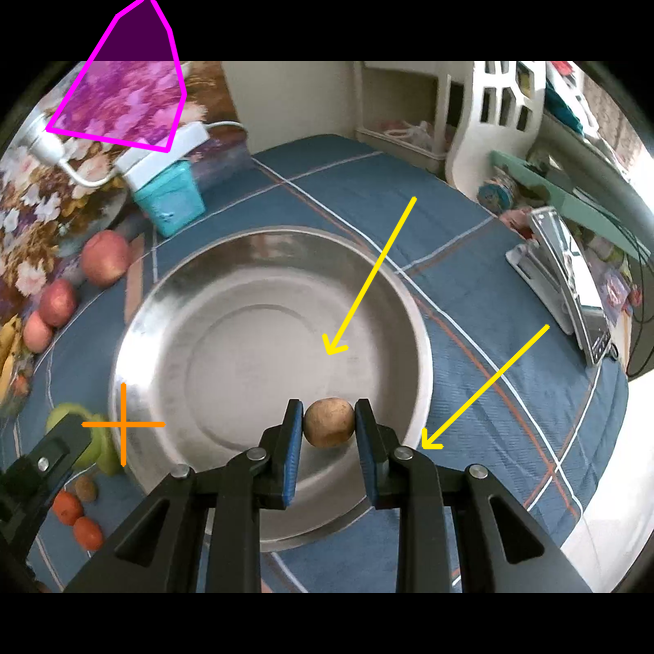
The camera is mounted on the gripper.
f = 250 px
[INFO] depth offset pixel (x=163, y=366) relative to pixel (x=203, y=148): -2.9 inches.
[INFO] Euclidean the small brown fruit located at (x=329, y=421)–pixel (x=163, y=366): 6.0 inches.
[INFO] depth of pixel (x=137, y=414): 5.8 inches.
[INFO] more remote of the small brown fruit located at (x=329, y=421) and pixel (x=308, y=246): Pixel (x=308, y=246).
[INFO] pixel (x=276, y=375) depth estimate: 6.6 inches.
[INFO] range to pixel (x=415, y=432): 4.5 inches.
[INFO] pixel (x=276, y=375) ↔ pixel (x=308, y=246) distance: 4.1 inches.
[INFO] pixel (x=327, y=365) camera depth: 6.7 inches.
